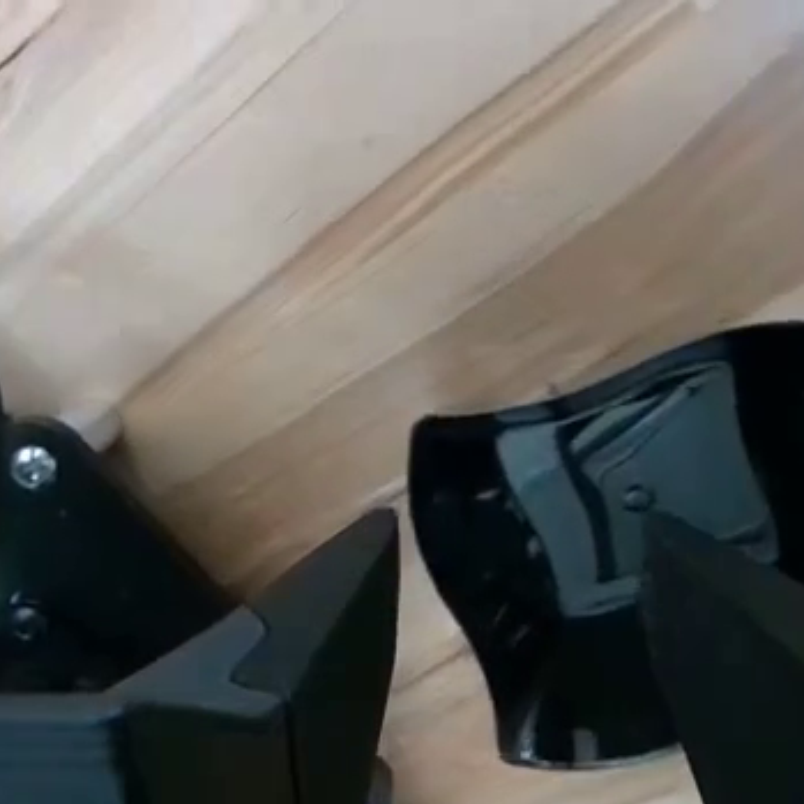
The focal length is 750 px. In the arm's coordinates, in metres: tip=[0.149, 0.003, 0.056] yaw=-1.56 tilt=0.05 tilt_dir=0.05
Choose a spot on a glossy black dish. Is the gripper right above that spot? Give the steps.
Glossy black dish: at (514, 491)
Where the gripper would land: (510, 441)
Error right in the picture ≈ 0.001 m
Error up in the picture ≈ -0.011 m
Picture right, in the arm's axes = (cos(yaw), sin(yaw)) = (cos(-1.56), sin(-1.56)) = (0.011, -1.000)
Picture up, in the arm's axes = (-sin(yaw), cos(yaw)) = (1.000, 0.011)
Move = error right * picture right + error up * picture up = 0.001 * (0.011, -1.000) + (-0.011) * (1.000, 0.011) = (-0.011, -0.001) m
Goal = tip + move = (0.149, 0.003) + (-0.011, -0.001) = (0.138, 0.002) m
Length of the move = sqrt((-0.011)^2 + (-0.001)^2) = 0.011 m
Lined up (within 0.02 m)? 0.011 < 0.02, so yes
